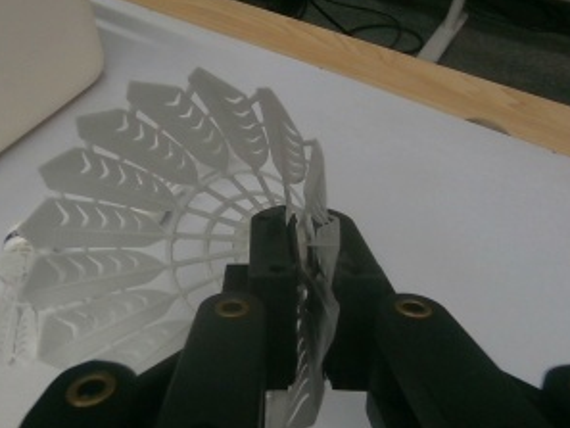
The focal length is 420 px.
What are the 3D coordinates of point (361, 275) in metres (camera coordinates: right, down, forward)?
(0.014, 0.012, 0.081)

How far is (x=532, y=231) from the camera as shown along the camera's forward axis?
28.9cm

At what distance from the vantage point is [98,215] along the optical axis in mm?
136

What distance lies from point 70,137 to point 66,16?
87 mm

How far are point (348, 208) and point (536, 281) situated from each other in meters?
0.12

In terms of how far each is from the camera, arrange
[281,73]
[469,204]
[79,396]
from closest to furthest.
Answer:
[79,396] → [469,204] → [281,73]

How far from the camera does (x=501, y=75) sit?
4.892 feet

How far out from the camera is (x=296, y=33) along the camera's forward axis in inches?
18.05

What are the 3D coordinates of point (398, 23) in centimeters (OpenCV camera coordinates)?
(43.3, -73.4, 164.8)

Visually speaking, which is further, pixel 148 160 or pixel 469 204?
pixel 469 204

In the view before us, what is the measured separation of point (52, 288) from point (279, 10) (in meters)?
1.72

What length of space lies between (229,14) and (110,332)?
0.43 m

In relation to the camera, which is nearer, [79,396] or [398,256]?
[79,396]

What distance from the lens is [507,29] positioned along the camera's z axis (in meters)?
1.67

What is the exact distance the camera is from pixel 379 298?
78 millimetres

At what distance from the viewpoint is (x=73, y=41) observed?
12.06 inches

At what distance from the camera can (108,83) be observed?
1.171 ft

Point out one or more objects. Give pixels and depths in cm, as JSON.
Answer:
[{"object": "white plastic shuttlecock", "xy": [141, 210], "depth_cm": 15.7}]
